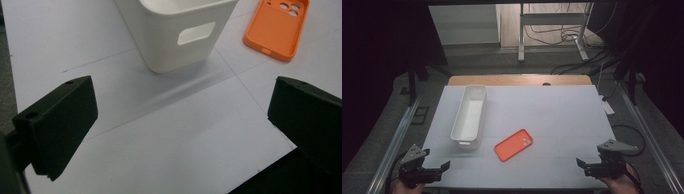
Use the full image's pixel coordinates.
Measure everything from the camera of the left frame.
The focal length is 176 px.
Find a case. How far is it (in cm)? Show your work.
Location: (277, 30)
Endpoints: (252, 18), (301, 32)
Span in pixels = √((301 - 252)² + (32 - 18)²) = 51 px
Actual span ≈ 7.7 cm
Depth = focal length · actual span / span in pixels = 176 · 7.7 / 51 = 26.6 cm
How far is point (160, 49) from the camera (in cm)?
17.4
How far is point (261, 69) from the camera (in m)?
0.240
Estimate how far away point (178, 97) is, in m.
0.208
